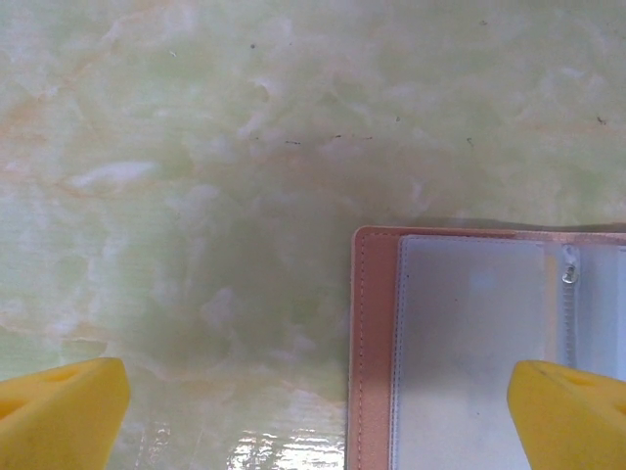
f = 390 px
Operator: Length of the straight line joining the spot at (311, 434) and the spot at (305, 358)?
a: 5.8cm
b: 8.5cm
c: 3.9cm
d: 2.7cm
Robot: d
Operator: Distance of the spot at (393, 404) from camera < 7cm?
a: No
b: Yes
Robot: a
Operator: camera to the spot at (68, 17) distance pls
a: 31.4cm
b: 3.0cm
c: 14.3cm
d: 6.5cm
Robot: c
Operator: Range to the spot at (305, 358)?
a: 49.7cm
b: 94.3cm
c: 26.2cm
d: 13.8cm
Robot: d
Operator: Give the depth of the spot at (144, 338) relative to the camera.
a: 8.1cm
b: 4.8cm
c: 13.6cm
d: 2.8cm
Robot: c
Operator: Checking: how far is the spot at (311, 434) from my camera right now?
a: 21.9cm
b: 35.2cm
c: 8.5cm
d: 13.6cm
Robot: d
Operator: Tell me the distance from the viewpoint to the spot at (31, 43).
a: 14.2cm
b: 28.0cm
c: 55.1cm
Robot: a
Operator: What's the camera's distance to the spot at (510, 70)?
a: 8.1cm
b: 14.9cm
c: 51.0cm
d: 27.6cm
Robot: b
